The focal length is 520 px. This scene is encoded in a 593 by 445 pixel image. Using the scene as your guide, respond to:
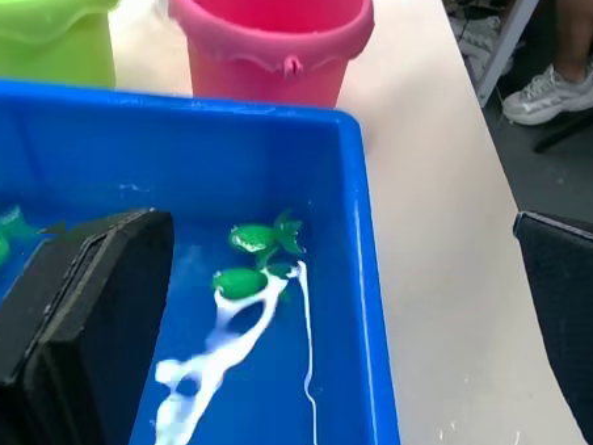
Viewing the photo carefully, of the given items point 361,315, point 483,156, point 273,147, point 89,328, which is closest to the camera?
point 89,328

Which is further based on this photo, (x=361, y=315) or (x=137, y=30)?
(x=137, y=30)

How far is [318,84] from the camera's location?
0.267 m

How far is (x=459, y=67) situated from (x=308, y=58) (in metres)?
0.234

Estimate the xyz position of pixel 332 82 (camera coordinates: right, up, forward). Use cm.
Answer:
(1.9, 7.4, 27.5)

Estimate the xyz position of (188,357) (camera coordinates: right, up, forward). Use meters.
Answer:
(-0.048, -0.059, 0.226)

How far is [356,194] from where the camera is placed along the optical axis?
22.1 centimetres

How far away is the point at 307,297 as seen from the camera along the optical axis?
25.3 cm

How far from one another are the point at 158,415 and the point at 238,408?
3.3cm

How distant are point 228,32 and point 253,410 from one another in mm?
170

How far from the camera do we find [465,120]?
0.394 meters

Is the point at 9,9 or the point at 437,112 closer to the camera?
the point at 9,9

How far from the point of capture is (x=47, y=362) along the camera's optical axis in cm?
5.7

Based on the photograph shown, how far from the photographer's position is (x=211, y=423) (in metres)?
0.210

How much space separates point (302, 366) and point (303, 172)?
0.093 meters

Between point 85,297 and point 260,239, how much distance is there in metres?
0.196

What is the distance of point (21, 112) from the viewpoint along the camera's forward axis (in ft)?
0.774

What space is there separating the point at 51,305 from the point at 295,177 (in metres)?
0.202

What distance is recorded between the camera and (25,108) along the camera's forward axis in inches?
9.25

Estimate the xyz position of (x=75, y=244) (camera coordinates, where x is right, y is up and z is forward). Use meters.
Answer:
(-0.031, -0.003, 0.072)

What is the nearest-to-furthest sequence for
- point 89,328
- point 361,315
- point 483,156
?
point 89,328 < point 361,315 < point 483,156

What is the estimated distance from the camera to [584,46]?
3.943ft
